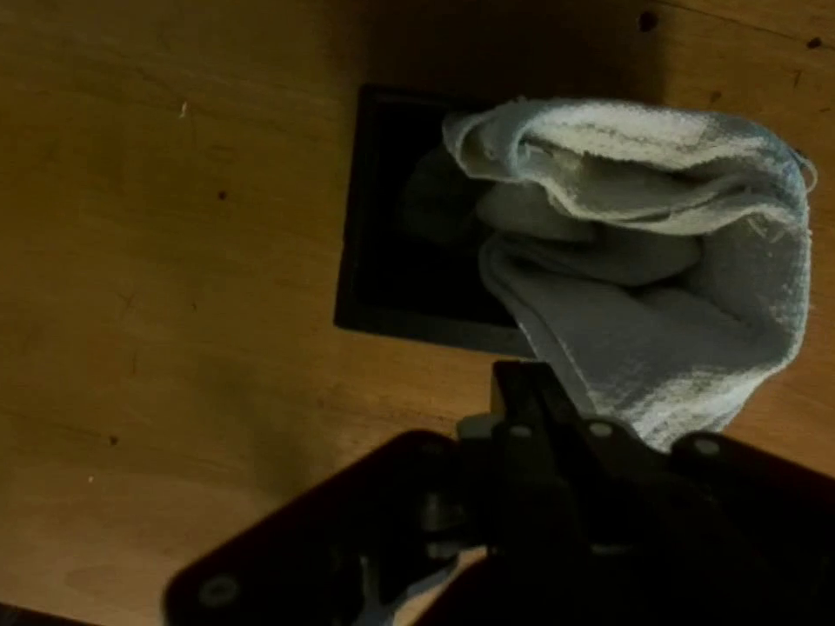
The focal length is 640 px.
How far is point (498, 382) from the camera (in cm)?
15.5
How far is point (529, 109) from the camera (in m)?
0.176
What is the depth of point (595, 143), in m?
0.184
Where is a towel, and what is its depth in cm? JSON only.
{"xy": [644, 205], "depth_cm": 19.0}
